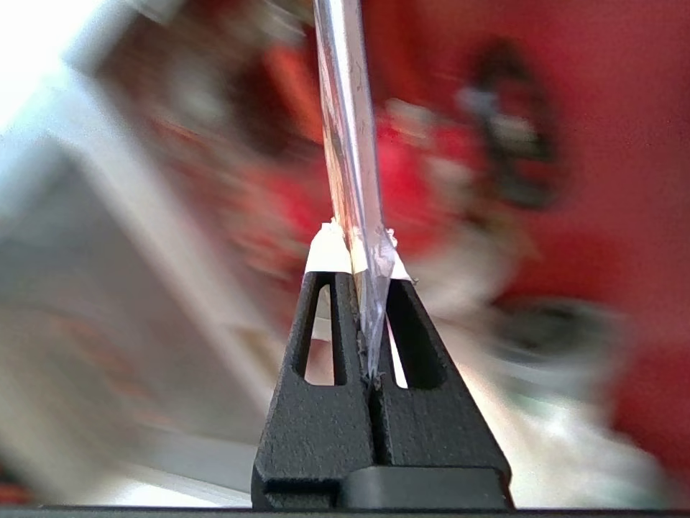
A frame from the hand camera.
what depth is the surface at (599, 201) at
15.4 in
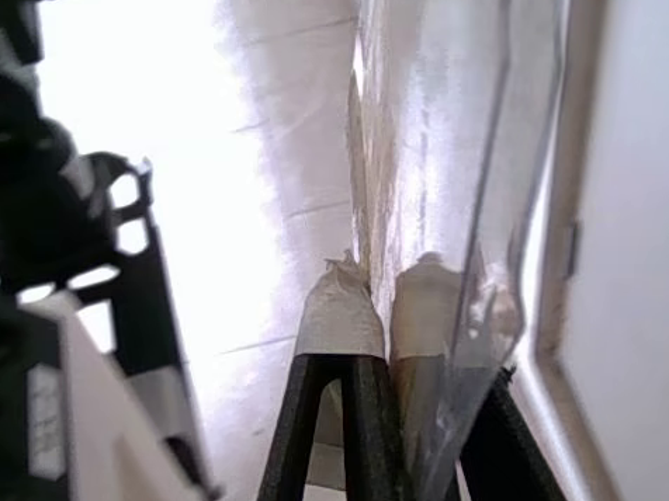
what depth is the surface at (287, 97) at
86.7 in
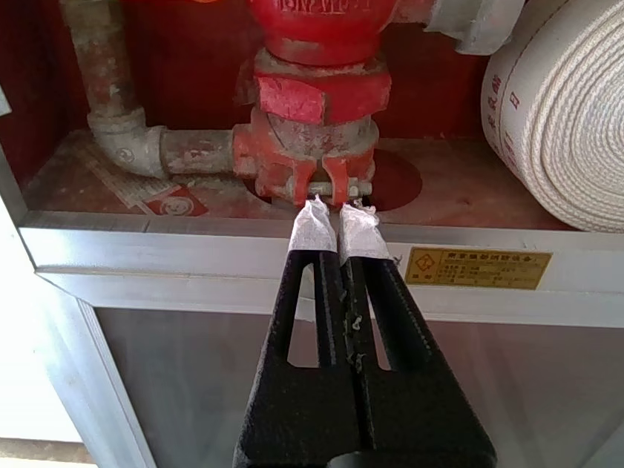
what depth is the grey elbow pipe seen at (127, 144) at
14.0 in
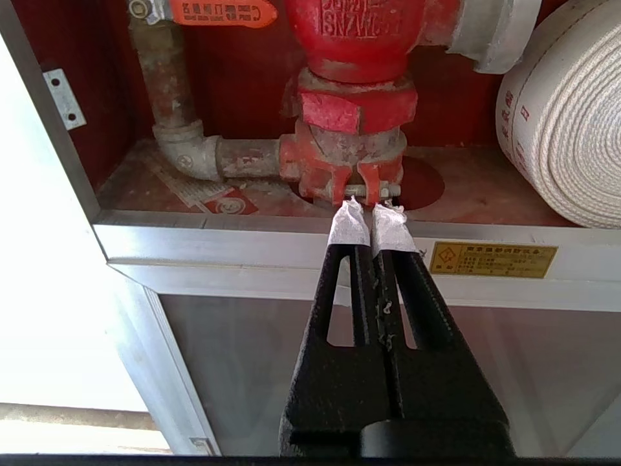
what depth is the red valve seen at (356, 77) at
11.3 in
